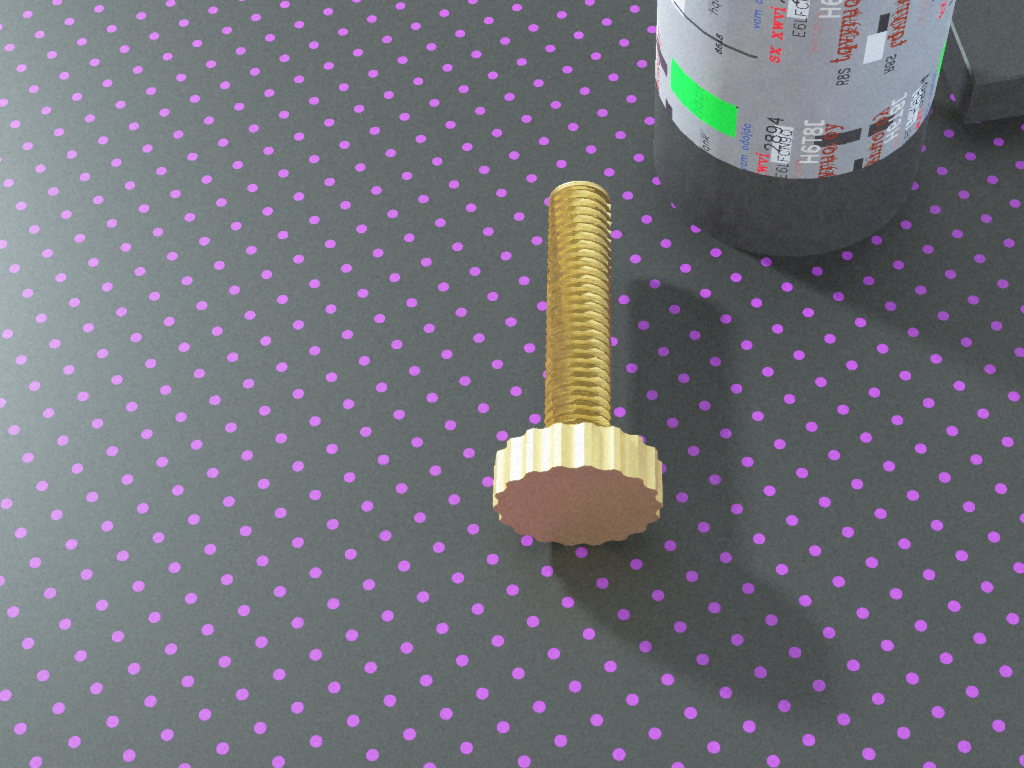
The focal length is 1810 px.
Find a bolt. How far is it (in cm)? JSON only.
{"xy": [578, 443], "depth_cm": 49.5}
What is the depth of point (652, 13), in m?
0.643
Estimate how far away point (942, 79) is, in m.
0.620
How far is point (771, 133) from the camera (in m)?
0.534
